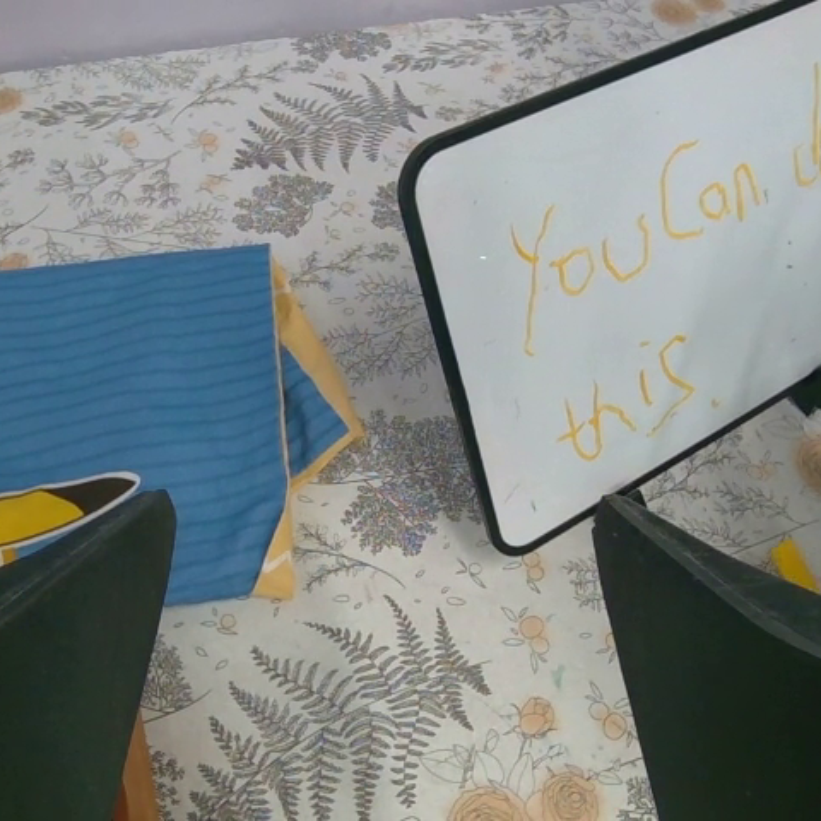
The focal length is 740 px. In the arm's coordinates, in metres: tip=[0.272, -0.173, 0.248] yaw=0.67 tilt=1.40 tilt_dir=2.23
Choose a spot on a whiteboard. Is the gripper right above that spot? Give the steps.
Whiteboard: pixel (654, 218)
Spot straight below the gripper: (365, 706)
Error right in the image ≈ 0.123 m
Error up in the image ≈ 0.189 m
Image right, in the arm's axes = (cos(yaw), sin(yaw)) = (cos(0.67), sin(0.67)) = (0.784, 0.621)
Image up, in the arm's axes = (-sin(yaw), cos(yaw)) = (-0.621, 0.784)
Move = error right × image right + error up × image up = 0.123 × (0.784, 0.621) + 0.189 × (-0.621, 0.784) = (-0.021, 0.225) m
Goal = tip + move = (0.272, -0.173) + (-0.021, 0.225) = (0.251, 0.052) m
Length of the move = √((-0.021)² + 0.225²) = 0.226 m
Lined up (within 0.02 m)? 0.226 ≥ 0.02, so no
